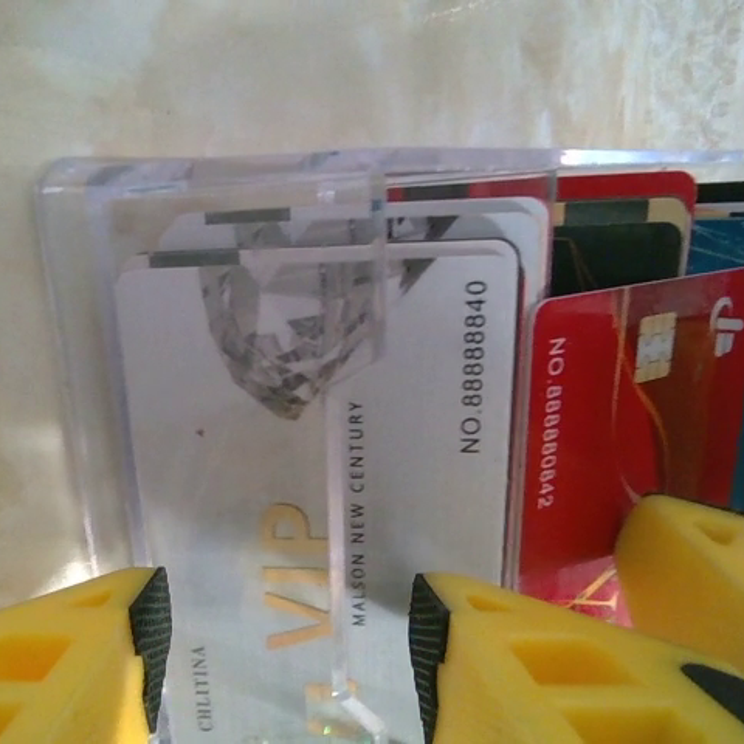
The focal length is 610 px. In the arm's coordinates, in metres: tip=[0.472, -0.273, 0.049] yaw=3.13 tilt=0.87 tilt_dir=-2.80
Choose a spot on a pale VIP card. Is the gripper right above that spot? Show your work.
Pale VIP card: at (231, 496)
Spot straight below the gripper: (272, 590)
Error right in the picture: about -0.004 m
Error up in the picture: about 0.016 m
Picture right, in the arm's axes = (cos(yaw), sin(yaw)) = (cos(3.13), sin(3.13)) = (-1.000, 0.012)
Picture up, in the arm's axes = (-sin(yaw), cos(yaw)) = (-0.012, -1.000)
Move = error right * picture right + error up * picture up = -0.004 * (-1.000, 0.012) + 0.016 * (-0.012, -1.000) = (0.004, -0.016) m
New position = tip + move = (0.472, -0.273) + (0.004, -0.016) = (0.476, -0.289) m
Length of the move = sqrt(0.004^2 + (-0.016)^2) = 0.016 m
Lined up (within 0.02 m)? 0.016 < 0.02, so yes
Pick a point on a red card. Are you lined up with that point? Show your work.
Red card: at (642, 365)
Spot straight below the gripper: (272, 590)
Error right in the picture: about 0.041 m
Error up in the picture: about 0.035 m
Picture right, in the arm's axes = (cos(yaw), sin(yaw)) = (cos(3.13), sin(3.13)) = (-1.000, 0.012)
Picture up, in the arm's axes = (-sin(yaw), cos(yaw)) = (-0.012, -1.000)
Move = error right * picture right + error up * picture up = 0.041 * (-1.000, 0.012) + 0.035 * (-0.012, -1.000) = (-0.041, -0.035) m
New position = tip + move = (0.472, -0.273) + (-0.041, -0.035) = (0.431, -0.308) m
Length of the move = sqrt((-0.041)^2 + (-0.035)^2) = 0.054 m
Lined up (within 0.02 m)? 0.054 >= 0.02, so no
